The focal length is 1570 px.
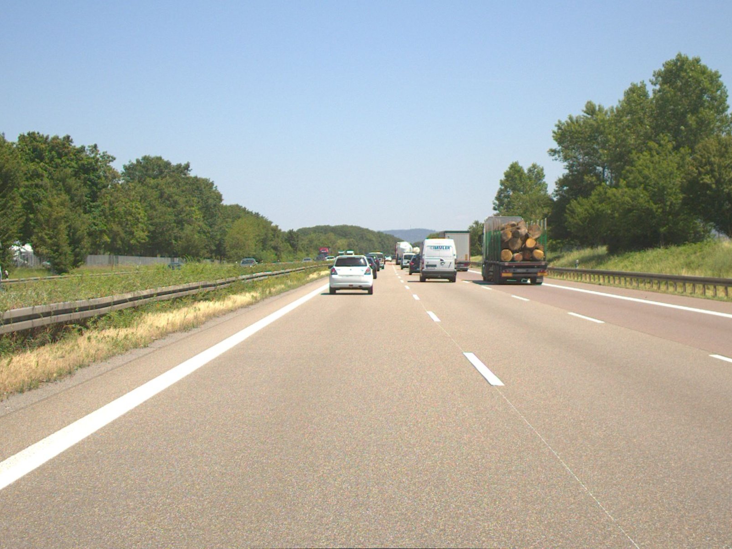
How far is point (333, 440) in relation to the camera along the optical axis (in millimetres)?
12707

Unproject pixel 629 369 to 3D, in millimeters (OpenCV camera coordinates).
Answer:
(3513, 1261, 20930)

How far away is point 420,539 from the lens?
8.36m

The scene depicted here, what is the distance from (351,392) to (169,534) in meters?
8.74

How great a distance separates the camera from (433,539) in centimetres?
837

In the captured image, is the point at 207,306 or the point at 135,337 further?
the point at 207,306

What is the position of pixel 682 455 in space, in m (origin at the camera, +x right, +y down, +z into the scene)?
(2.41, 1.37, 11.93)

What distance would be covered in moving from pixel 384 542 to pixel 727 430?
6.26m

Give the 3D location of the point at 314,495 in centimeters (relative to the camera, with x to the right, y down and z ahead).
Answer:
(-33, 139, 988)

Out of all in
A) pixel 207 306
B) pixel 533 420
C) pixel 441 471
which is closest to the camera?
pixel 441 471

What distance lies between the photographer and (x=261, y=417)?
14.6m

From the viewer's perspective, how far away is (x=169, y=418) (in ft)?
47.3

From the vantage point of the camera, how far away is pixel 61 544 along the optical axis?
27.2 feet

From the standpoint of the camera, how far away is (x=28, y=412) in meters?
15.1

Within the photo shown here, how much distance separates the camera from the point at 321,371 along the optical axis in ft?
66.2

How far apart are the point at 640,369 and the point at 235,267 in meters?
29.5

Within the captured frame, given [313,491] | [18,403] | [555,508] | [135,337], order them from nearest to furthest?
[555,508] → [313,491] → [18,403] → [135,337]

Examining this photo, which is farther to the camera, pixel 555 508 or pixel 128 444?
pixel 128 444

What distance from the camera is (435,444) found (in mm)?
12488

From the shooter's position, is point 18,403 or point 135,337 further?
point 135,337

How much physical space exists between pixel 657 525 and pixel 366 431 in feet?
15.9

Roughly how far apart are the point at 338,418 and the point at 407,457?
2631 mm

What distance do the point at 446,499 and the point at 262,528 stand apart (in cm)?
151
